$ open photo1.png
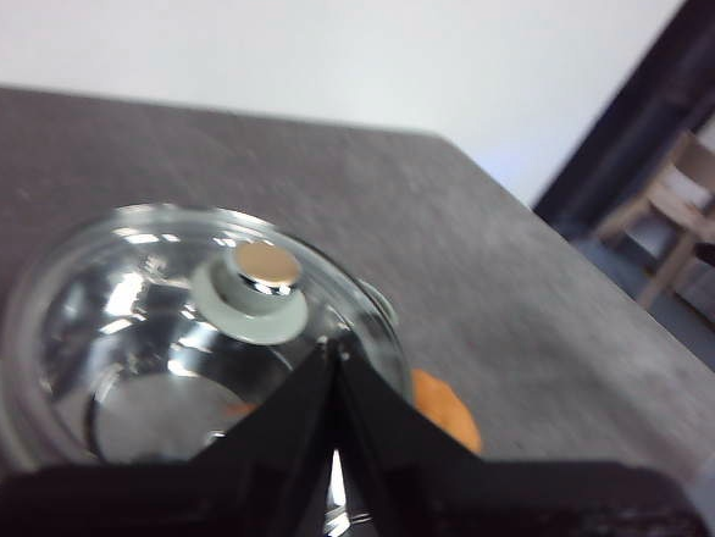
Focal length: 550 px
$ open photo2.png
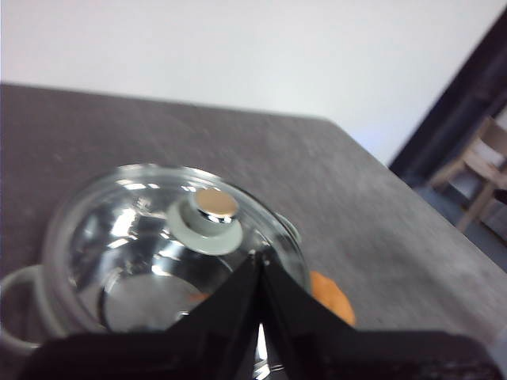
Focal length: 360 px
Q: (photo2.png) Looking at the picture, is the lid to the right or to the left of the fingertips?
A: Left
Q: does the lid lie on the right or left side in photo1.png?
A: Left
